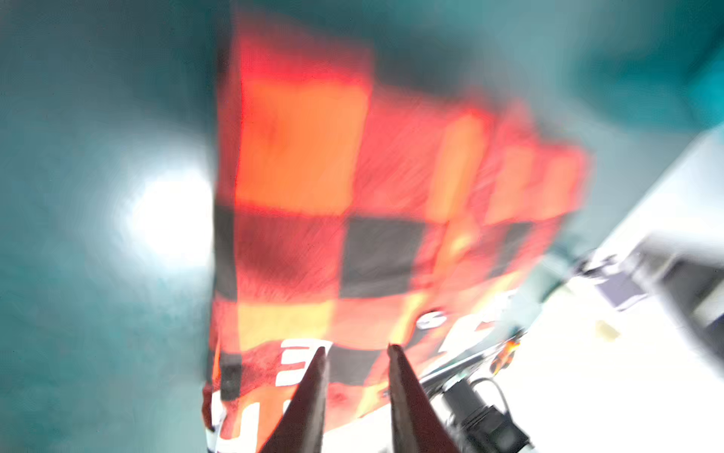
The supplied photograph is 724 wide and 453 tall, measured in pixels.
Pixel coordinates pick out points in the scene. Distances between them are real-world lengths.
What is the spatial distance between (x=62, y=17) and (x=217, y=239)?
0.245 feet

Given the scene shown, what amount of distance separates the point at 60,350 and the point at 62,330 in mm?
13

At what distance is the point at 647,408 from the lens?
1.593 feet

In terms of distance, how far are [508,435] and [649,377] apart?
318 millimetres

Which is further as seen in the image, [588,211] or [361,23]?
[588,211]

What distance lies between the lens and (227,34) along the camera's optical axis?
0.263 feet

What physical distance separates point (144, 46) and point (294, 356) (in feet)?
0.479

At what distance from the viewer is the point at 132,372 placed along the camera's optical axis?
13.6cm

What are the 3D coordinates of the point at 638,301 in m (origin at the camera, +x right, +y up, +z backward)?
(0.473, -0.126, -0.429)

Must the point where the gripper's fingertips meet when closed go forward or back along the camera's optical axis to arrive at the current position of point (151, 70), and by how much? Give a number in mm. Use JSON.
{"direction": "back", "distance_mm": 18}

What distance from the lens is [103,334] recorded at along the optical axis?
0.384 ft

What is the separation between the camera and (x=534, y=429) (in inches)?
23.61

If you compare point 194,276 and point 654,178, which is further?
point 654,178

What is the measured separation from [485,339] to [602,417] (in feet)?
1.079

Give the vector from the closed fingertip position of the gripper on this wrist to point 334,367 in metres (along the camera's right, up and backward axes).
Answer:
(-0.016, -0.038, -0.071)

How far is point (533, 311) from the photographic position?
0.526 meters

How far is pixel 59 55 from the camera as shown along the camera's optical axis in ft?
0.220

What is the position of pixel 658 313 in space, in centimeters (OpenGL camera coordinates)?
(55.0, -15.9, -46.5)

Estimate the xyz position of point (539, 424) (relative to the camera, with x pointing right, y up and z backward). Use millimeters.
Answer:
(423, -445, -594)

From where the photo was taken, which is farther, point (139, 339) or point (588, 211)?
point (588, 211)

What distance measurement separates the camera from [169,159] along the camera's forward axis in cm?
9.1

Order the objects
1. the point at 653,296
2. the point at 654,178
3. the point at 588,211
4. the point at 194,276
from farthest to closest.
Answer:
the point at 653,296 → the point at 654,178 → the point at 588,211 → the point at 194,276

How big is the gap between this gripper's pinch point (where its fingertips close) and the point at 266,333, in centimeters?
5.9

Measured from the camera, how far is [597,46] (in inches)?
6.43

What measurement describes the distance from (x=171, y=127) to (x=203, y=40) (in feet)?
0.094

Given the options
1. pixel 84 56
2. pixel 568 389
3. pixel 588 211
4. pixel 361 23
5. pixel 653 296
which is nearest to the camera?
pixel 84 56

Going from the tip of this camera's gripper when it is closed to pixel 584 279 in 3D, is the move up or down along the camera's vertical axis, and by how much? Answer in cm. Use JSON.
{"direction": "down", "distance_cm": 4.8}
